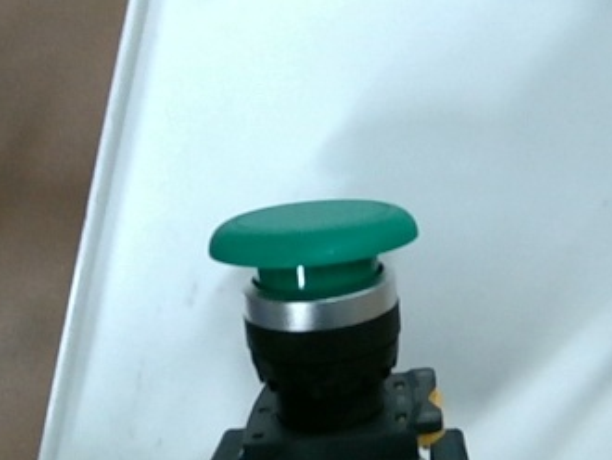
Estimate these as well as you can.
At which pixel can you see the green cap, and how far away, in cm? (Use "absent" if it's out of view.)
(312, 238), 13.0 centimetres
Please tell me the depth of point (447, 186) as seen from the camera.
23.8 centimetres.
